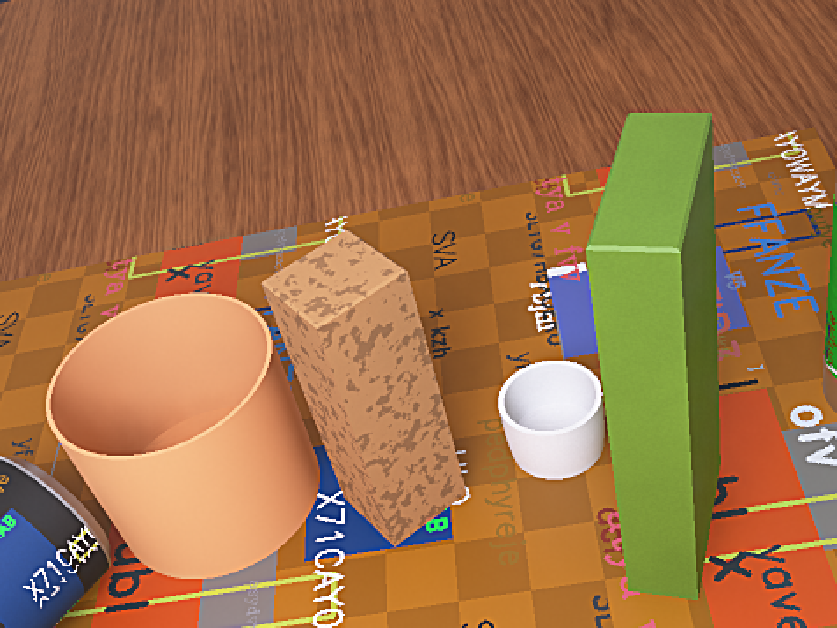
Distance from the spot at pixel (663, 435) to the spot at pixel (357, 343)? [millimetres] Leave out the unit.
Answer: 87
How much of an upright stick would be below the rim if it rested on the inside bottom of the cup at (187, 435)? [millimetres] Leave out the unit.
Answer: 53
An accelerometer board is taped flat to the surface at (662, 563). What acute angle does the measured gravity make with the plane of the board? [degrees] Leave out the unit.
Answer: 0
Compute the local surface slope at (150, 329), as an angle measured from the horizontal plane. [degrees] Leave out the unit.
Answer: 89
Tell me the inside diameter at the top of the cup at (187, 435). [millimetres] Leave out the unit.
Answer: 71
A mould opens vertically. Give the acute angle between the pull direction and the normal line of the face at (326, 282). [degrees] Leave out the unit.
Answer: 0
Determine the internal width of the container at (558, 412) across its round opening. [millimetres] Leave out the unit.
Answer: 30
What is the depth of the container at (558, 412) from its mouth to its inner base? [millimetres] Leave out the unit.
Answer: 18
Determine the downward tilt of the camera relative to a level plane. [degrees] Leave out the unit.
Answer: 40
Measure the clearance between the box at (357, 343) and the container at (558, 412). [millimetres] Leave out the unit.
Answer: 19
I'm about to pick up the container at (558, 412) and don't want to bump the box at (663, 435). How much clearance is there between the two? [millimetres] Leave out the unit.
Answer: 17
